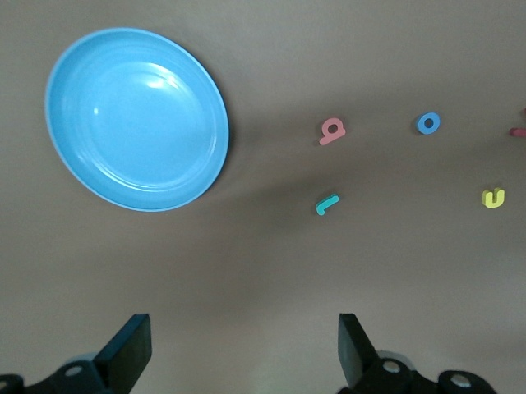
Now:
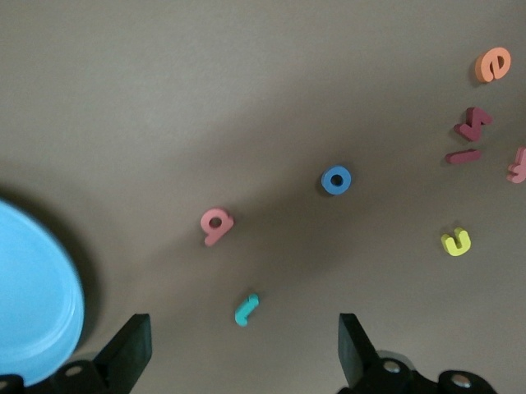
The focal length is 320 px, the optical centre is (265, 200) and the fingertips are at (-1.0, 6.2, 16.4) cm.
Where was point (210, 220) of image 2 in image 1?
[330, 126]
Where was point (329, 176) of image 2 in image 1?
[424, 118]
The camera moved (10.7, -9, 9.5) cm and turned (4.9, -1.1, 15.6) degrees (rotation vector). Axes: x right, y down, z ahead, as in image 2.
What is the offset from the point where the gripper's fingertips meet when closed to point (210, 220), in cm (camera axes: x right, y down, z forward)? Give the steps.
In image 1: (330, 126)
Lens distortion: small
Corrected for the turn = (330, 126) rotated by (-4.9, 1.1, -15.6) degrees = (317, 139)
Disparity in x = 317 − 210 = 107 px
Pixels from centre = 317 − 265 = 52 px
Depth = (focal length × move right − pixels from centre × move ahead) ÷ disparity = (320 × 10.7 − 52 × 9.5) ÷ 107 = (3424 − 494) ÷ 107 = 2930 ÷ 107 = 27.4 cm
Right of the camera = (x − centre x) × depth ÷ focal length = (210 − 265) × 27.4 ÷ 320 = -4.7 cm
Down from the camera = (y − centre y) × depth ÷ focal length = (220 − 200) × 27.4 ÷ 320 = 1.7 cm
Offset = (right, down, depth) − fingertips = (-4.7, 1.7, 27.4) − (-1.0, 6.2, 16.4) = (-3.7, -4.5, 11.0) cm
Between the fingers? no
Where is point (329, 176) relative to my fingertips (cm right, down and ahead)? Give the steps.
In image 1: (424, 118)
Lens distortion: small
Corrected for the turn = (424, 118) rotated by (-4.9, 1.1, -15.6) degrees = (404, 106)
Disparity in x = 404 − 329 = 75 px
Pixels from centre = 404 − 265 = 139 px
Depth = (focal length × move right − pixels from centre × move ahead) ÷ disparity = (320 × 10.7 − 139 × 9.5) ÷ 75 = (3424 − 1320.5) ÷ 75 = 2103.5 ÷ 75 = 28.0 cm
Right of the camera = (x − centre x) × depth ÷ focal length = (329 − 265) × 28.0 ÷ 320 = 5.6 cm
Down from the camera = (y − centre y) × depth ÷ focal length = (176 − 200) × 28.0 ÷ 320 = -2.1 cm
Offset = (right, down, depth) − fingertips = (5.6, -2.1, 28.0) − (-1.0, 6.2, 16.4) = (6.6, -8.3, 11.6) cm
Between the fingers? no
